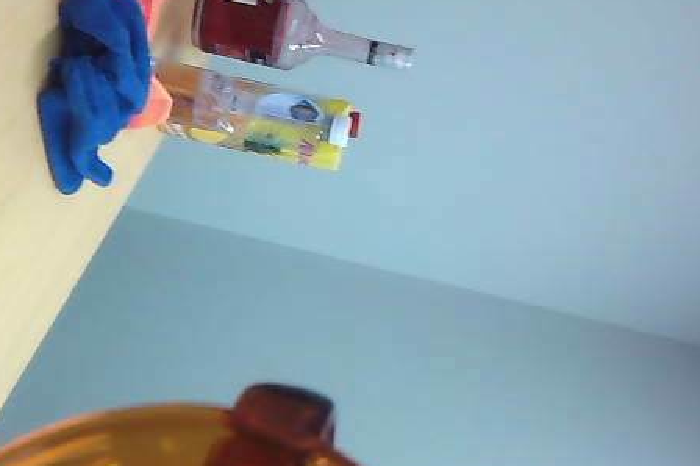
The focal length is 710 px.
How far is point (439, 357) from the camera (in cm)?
224.5
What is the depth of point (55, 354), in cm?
207.7
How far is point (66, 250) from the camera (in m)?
0.701
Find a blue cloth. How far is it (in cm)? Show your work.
Position in the image: (96, 89)
Edges: (51, 78), (145, 100)
Size in the image = sqrt((145 - 51)^2 + (100 - 78)^2) = 97 px
Actual size ≈ 7.6 cm
Depth = focal length * actual size / size in the image = 710 * 7.6 / 97 = 55.6 cm
